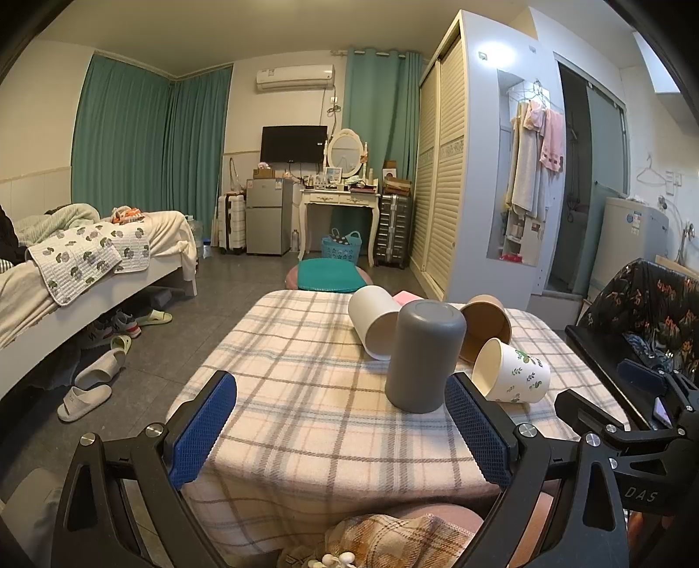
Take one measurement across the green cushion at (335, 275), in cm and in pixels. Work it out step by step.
Real span ≈ 18.7 cm
Opposite edges: (297, 272), (361, 277)
Span in pixels = √((361 - 297)² + (277 - 272)²) = 64 px
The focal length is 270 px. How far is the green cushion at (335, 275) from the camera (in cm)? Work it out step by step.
Distance from the camera = focal length · real span / span in pixels = 270 · 18.7 / 64 = 78.9 cm
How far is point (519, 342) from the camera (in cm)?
38.4
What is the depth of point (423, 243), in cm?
226.7
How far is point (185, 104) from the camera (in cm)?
246.6
